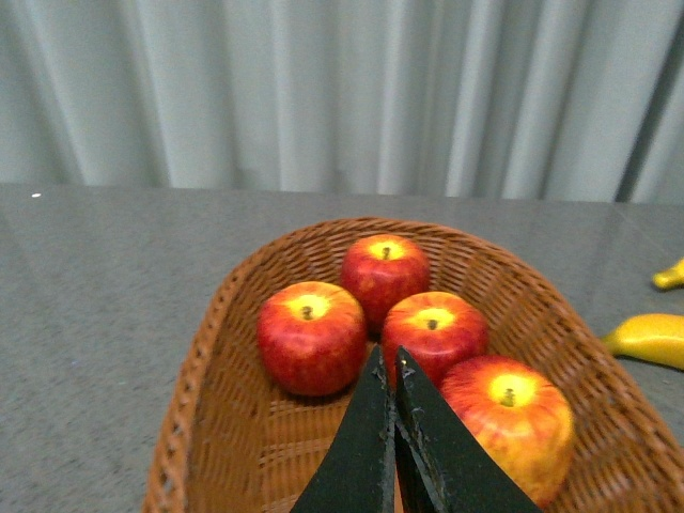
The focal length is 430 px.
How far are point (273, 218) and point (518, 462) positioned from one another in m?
0.418

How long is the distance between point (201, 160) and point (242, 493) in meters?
0.499

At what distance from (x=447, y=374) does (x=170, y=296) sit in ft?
0.917

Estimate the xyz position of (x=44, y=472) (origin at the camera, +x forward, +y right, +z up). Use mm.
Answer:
(248, -174, -123)

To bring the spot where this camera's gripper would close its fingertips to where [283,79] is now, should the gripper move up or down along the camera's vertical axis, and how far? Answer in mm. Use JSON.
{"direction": "up", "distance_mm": 253}

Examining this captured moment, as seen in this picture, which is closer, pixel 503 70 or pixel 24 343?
pixel 24 343

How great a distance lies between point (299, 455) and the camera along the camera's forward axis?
0.803ft

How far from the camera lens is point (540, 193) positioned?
2.064 ft

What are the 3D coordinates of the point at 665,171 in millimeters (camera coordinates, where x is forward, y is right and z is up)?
(588, 451, 127)

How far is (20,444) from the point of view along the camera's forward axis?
0.263 m

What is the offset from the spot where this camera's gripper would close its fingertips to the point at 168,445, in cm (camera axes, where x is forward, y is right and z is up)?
(8.9, -8.7, -6.1)

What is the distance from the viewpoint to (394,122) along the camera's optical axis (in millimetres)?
565

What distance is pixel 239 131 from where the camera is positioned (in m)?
0.637

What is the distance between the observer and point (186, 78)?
1.808 ft

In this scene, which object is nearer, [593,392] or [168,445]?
[168,445]

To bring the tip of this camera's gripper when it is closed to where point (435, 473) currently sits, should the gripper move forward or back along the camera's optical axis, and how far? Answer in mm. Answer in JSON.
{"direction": "back", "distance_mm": 40}

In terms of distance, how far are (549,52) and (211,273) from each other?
47.8 cm

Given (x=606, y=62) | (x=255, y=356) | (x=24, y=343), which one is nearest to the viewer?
(x=255, y=356)

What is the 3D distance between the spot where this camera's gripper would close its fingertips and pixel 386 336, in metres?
0.166

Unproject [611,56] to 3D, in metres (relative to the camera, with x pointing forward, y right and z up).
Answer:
(0.525, 0.336, 0.257)

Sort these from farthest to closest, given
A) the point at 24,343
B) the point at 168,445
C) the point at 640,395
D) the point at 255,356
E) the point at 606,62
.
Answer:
the point at 606,62
the point at 24,343
the point at 255,356
the point at 640,395
the point at 168,445

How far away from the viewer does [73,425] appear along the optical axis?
275 millimetres

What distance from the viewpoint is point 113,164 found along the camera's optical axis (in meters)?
0.629

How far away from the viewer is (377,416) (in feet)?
0.242

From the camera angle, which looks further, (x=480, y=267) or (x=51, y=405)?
(x=480, y=267)

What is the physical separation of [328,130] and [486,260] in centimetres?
33.9

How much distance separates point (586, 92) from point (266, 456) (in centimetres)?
59.5
